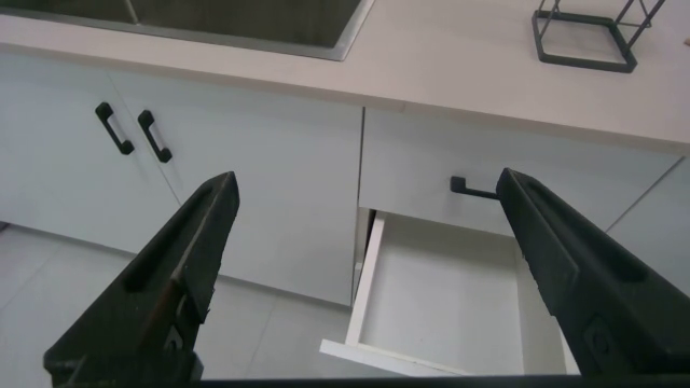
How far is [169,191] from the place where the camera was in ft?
2.294

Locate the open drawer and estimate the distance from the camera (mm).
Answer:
(442, 296), 678 mm

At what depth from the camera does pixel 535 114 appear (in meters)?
0.387

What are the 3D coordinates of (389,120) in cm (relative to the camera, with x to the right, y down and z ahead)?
(6.2, -9.7, 43.9)

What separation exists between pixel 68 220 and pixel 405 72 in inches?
38.35

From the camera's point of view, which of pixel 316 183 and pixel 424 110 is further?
pixel 316 183

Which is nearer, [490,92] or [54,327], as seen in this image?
[490,92]

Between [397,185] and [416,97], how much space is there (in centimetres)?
16.1

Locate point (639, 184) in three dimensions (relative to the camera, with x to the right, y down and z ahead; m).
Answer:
(0.364, -0.016, 0.419)

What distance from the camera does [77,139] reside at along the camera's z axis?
0.647m

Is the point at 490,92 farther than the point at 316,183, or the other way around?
the point at 316,183

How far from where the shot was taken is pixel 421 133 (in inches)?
17.42

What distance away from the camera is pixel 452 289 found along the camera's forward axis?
0.688m

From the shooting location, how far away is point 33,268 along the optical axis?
107.5cm

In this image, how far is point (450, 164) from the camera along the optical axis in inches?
18.61

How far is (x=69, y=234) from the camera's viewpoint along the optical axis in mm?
1015

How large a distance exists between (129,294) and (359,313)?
46.9 centimetres

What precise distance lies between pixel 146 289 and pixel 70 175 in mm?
863
